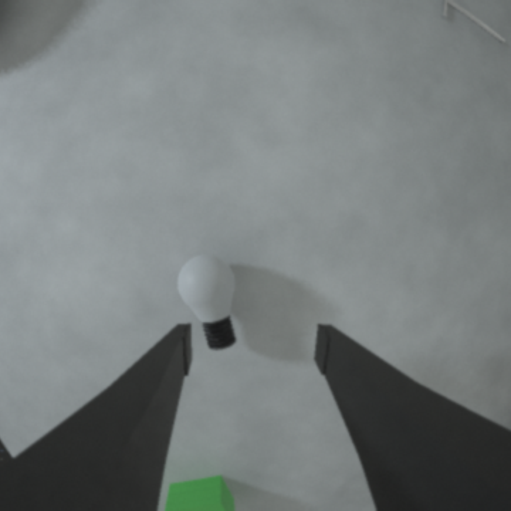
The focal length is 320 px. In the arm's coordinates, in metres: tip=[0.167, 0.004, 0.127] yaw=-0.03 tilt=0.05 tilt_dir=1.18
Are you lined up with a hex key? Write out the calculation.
Hex key: pixel (470, 16)
Spot straight below the gripper: (246, 306)
Offset right in the image ≈ 0.179 m
Offset up in the image ≈ 0.232 m
Image right, in the arm's axes = (cos(yaw), sin(yaw)) = (cos(-0.03), sin(-0.03)) = (1.000, -0.030)
Image up, in the arm's axes = (-sin(yaw), cos(yaw)) = (0.030, 1.000)
Move = offset right × image right + offset up × image up = 0.179 × (1.000, -0.030) + 0.232 × (0.030, 1.000) = (0.186, 0.227) m
New position = tip + move = (0.167, 0.004) + (0.186, 0.227) = (0.353, 0.231) m
Length of the move = √(0.186² + 0.227²) = 0.293 m
Lined up (within 0.02 m)? 0.293 ≥ 0.02, so no
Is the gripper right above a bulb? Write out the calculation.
Bulb: pixel (210, 297)
Spot straight below the gripper: (246, 306)
Offset right in the image ≈ -0.020 m
Offset up in the image ≈ 0.013 m
Image right, in the arm's axes = (cos(yaw), sin(yaw)) = (cos(-0.03), sin(-0.03)) = (1.000, -0.030)
Image up, in the arm's axes = (-sin(yaw), cos(yaw)) = (0.030, 1.000)
Move = offset right × image right + offset up × image up = -0.020 × (1.000, -0.030) + 0.013 × (0.030, 1.000) = (-0.020, 0.014) m
New position = tip + move = (0.167, 0.004) + (-0.020, 0.014) = (0.147, 0.018) m
Length of the move = √((-0.020)² + 0.014²) = 0.024 m
Lined up (within 0.02 m)? 0.024 ≥ 0.02, so no
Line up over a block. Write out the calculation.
Block: pixel (200, 496)
Spot straight below the gripper: (246, 306)
Offset right in the image ≈ -0.030 m
Offset up in the image ≈ -0.142 m
Image right, in the arm's axes = (cos(yaw), sin(yaw)) = (cos(-0.03), sin(-0.03)) = (1.000, -0.030)
Image up, in the arm's axes = (-sin(yaw), cos(yaw)) = (0.030, 1.000)
Move = offset right × image right + offset up × image up = -0.030 × (1.000, -0.030) + (-0.142) × (0.030, 1.000) = (-0.034, -0.141) m
New position = tip + move = (0.167, 0.004) + (-0.034, -0.141) = (0.133, -0.137) m
Length of the move = √((-0.034)² + (-0.141)²) = 0.145 m
Lined up already (within 0.02 m)? 0.145 ≥ 0.02, so no
